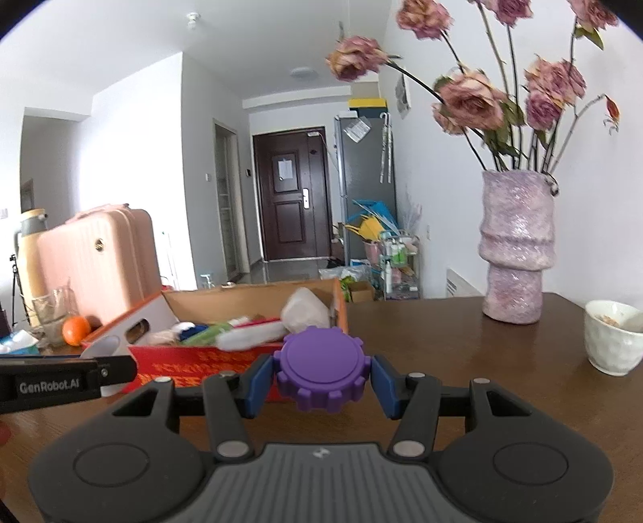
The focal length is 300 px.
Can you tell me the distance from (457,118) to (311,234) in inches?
179.33

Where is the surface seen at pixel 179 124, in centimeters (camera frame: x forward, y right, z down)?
(230.4, -136.8, -158.4)

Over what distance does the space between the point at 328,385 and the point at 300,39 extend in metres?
3.35

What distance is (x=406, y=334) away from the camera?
0.43 metres

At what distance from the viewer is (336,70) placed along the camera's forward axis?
0.29 metres

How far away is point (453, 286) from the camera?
130.7 cm

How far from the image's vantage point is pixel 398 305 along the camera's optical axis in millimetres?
546

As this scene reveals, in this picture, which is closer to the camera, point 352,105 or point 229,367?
point 229,367

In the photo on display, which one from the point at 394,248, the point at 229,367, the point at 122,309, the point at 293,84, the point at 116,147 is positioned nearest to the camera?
the point at 229,367

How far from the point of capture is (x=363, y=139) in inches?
105.90

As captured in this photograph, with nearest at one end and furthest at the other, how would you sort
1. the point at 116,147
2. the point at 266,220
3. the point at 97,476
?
the point at 97,476 → the point at 116,147 → the point at 266,220

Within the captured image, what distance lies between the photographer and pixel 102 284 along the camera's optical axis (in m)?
0.47

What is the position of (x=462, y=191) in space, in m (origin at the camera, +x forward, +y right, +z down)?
(1.121, 0.594, -0.419)

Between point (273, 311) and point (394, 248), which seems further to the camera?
point (394, 248)

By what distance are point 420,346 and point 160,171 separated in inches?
116.30

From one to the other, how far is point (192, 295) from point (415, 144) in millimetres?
1863

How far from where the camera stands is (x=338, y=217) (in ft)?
15.22

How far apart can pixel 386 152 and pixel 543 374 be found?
286.2 centimetres

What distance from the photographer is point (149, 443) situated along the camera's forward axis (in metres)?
0.05

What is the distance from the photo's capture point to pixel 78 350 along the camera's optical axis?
41.9cm

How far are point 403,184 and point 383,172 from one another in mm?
458

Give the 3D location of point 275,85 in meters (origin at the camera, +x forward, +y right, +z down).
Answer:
(3.490, -0.674, -2.912)

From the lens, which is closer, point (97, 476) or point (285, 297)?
point (97, 476)
